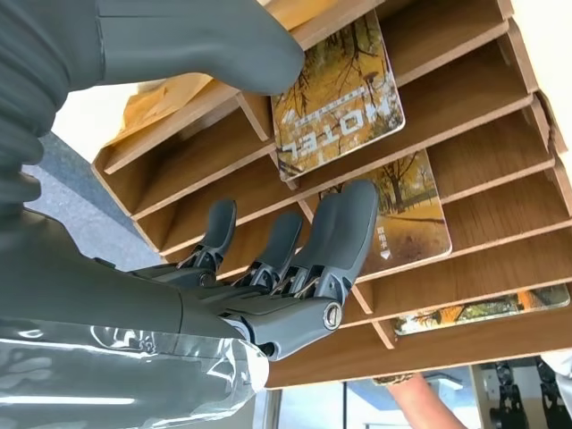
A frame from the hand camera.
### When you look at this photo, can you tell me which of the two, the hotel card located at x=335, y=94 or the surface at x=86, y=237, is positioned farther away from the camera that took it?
The surface at x=86, y=237 is the more distant one.

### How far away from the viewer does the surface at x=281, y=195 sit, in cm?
The depth is 17.0cm.

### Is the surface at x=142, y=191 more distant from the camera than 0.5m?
No

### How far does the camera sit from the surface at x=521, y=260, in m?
It's 0.157m away.

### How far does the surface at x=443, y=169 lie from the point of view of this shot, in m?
Around 0.151m.

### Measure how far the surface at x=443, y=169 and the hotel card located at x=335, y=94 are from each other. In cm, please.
approx 5.3cm

